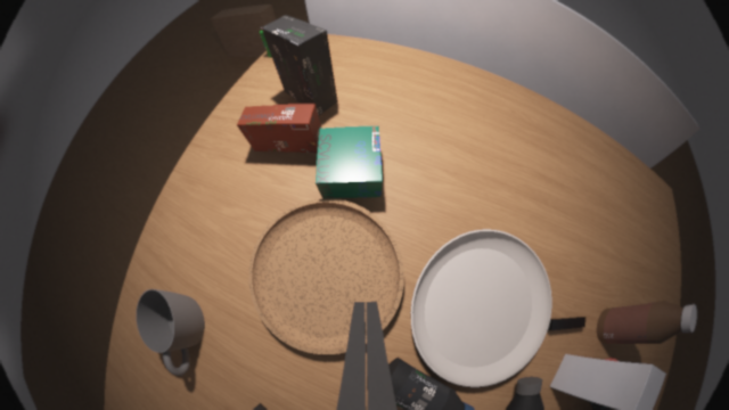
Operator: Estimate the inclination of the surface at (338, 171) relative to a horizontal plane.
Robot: Roughly 0°
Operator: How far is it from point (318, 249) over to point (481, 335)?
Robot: Roughly 8 inches
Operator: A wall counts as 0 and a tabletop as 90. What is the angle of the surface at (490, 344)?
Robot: Roughly 90°
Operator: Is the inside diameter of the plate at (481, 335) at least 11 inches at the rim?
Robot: No
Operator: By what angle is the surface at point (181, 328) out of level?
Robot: Roughly 89°
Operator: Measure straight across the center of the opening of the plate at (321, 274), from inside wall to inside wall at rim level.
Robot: Roughly 6 inches
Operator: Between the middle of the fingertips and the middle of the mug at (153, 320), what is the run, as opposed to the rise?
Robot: Roughly 9 inches
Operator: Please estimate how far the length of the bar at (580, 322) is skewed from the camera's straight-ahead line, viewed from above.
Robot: Roughly 76°
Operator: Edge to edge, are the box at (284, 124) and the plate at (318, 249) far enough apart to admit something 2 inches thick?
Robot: Yes
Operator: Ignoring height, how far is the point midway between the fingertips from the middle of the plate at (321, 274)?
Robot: Roughly 2 inches
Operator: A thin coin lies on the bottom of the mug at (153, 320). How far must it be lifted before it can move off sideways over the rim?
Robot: Roughly 2 inches
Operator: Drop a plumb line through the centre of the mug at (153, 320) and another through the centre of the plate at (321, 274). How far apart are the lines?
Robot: Roughly 8 inches
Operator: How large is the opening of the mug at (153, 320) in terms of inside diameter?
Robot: Roughly 3 inches
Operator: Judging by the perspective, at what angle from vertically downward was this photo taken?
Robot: Roughly 21°
